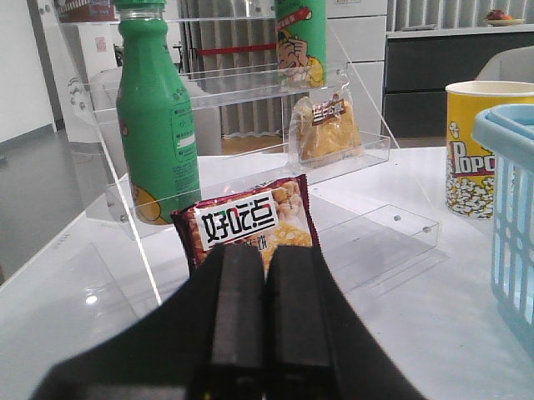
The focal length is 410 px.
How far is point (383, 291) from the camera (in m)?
0.439
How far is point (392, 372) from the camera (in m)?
0.070
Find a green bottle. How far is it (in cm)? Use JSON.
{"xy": [156, 124], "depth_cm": 35.1}
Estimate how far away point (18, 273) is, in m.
0.507
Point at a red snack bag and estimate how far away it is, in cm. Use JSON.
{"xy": [249, 221], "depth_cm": 37.3}
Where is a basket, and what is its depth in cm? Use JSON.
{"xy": [509, 132], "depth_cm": 30.3}
